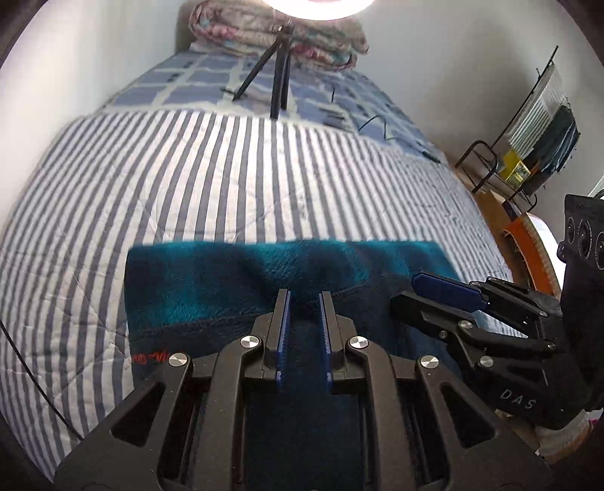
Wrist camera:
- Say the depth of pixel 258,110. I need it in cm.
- In this image, the depth of pixel 258,110 is roughly 40.2 centimetres.
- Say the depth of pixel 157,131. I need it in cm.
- In this image, the depth of pixel 157,131 is roughly 27.7 centimetres.
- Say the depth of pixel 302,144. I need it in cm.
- In this image, the depth of pixel 302,144 is roughly 35.9 centimetres.
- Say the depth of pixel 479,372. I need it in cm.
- In this image, the depth of pixel 479,372 is roughly 6.4 centimetres.
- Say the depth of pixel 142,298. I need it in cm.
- In this image, the depth of pixel 142,298 is roughly 11.5 centimetres.
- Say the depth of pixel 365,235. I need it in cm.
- In this image, the depth of pixel 365,235 is roughly 28.0 centimetres.
